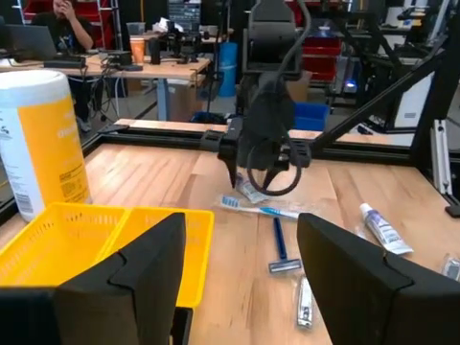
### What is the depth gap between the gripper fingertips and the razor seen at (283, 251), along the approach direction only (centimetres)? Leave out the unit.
26.4

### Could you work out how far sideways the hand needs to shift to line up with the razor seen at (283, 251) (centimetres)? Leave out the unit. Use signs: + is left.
-8.1

